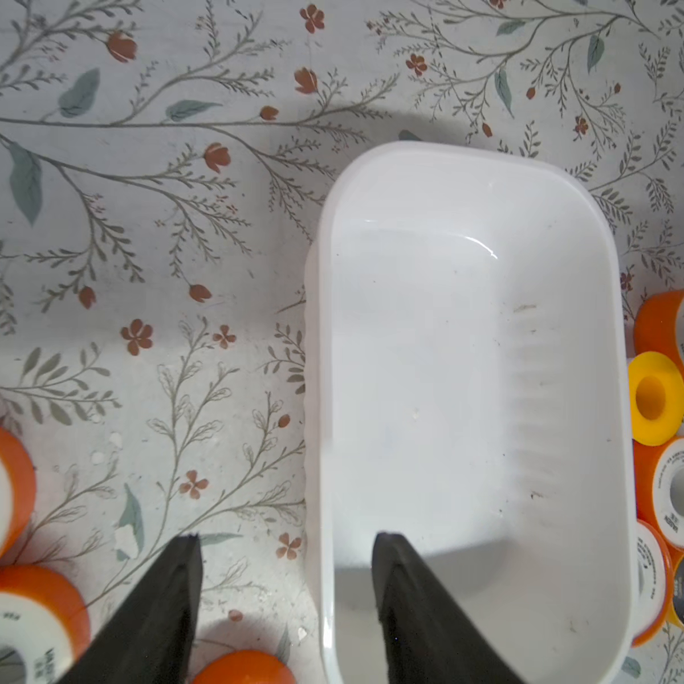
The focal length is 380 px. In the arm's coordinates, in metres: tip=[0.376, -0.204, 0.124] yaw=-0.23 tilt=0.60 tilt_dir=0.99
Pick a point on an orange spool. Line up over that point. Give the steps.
Orange spool: pixel (17, 623)
Where the gripper would land: (249, 458)
Error right in the picture ≈ -0.100 m
Error up in the picture ≈ -0.057 m
Picture right, in the arm's axes = (cos(yaw), sin(yaw)) = (cos(-0.23), sin(-0.23)) = (0.974, -0.228)
Picture up, in the arm's axes = (-sin(yaw), cos(yaw)) = (0.228, 0.974)
Move = error right × picture right + error up × picture up = -0.100 × (0.974, -0.228) + (-0.057) × (0.228, 0.974) = (-0.110, -0.033) m
Goal = tip + move = (0.376, -0.204) + (-0.110, -0.033) = (0.266, -0.237) m
Distance to move = √((-0.110)² + (-0.033)²) = 0.115 m
Lined up to begin with (within 0.02 m)? 0.115 ≥ 0.02, so no
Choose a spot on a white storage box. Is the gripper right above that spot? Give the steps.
White storage box: pixel (466, 400)
Where the gripper would land: (249, 458)
Error right in the picture ≈ 0.132 m
Error up in the picture ≈ 0.028 m
Picture right, in the arm's axes = (cos(yaw), sin(yaw)) = (cos(-0.23), sin(-0.23)) = (0.974, -0.228)
Picture up, in the arm's axes = (-sin(yaw), cos(yaw)) = (0.228, 0.974)
Move = error right × picture right + error up × picture up = 0.132 × (0.974, -0.228) + 0.028 × (0.228, 0.974) = (0.135, -0.003) m
Goal = tip + move = (0.376, -0.204) + (0.135, -0.003) = (0.511, -0.207) m
Distance to move = √(0.135² + (-0.003)²) = 0.135 m
Lined up (within 0.02 m)? 0.135 ≥ 0.02, so no
